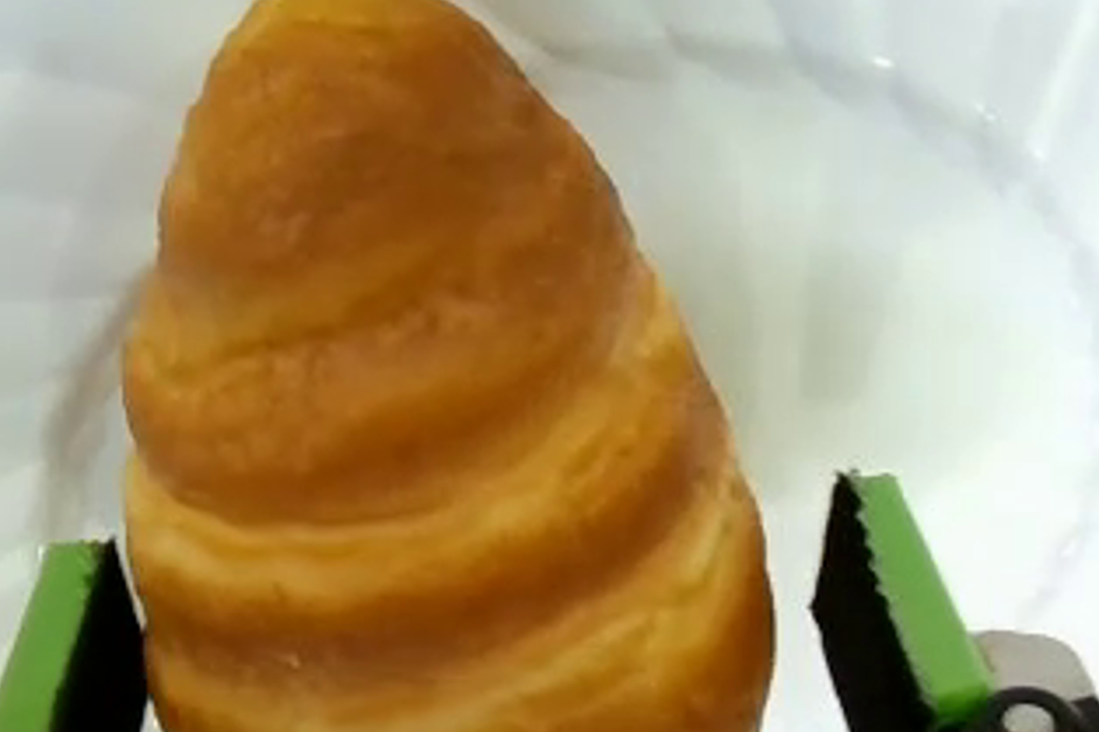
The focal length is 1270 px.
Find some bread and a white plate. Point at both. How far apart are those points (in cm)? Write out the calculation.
Bread: pixel (425, 425), depth ≈ 9.8 cm
White plate: pixel (1002, 36), depth ≈ 12.3 cm
Offset across the image ≈ 7.2 cm
Depth offset = 12.3 - 9.8 = 2.5 cm
Total distance = sqrt(offset across the image^2 + depth offset^2) = sqrt(7.2^2 + 2.5^2) = 7.6 cm
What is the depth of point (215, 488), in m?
0.104
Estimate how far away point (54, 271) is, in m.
0.131
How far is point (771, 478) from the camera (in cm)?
15.4
